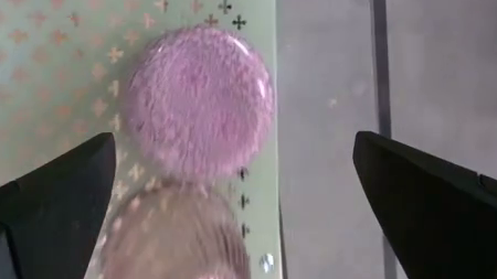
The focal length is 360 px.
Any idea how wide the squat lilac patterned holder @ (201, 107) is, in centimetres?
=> 6.0
